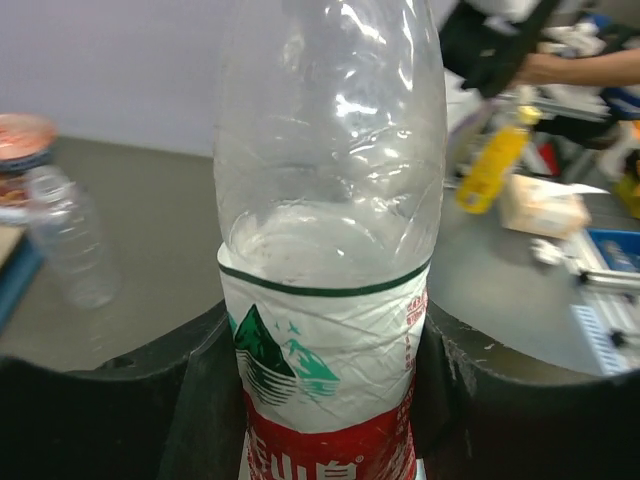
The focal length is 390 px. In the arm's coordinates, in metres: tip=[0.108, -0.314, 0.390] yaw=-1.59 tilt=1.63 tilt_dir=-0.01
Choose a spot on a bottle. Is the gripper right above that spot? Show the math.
Bottle: pixel (63, 225)
Spot straight below the gripper: (327, 290)
Offset right in the picture: about -0.242 m
Offset up in the picture: about 0.192 m
Picture right, in the arm's axes = (cos(yaw), sin(yaw)) = (cos(-1.59), sin(-1.59)) = (-0.019, -1.000)
Picture up, in the arm's axes = (-sin(yaw), cos(yaw)) = (1.000, -0.019)
Move = offset right * picture right + offset up * picture up = -0.242 * (-0.019, -1.000) + 0.192 * (1.000, -0.019) = (0.197, 0.238) m
New position = tip + move = (0.108, -0.314) + (0.197, 0.238) = (0.305, -0.076) m
Distance to move = sqrt(0.197^2 + 0.238^2) = 0.309 m
Lined up (within 0.02 m)? 0.309 >= 0.02, so no
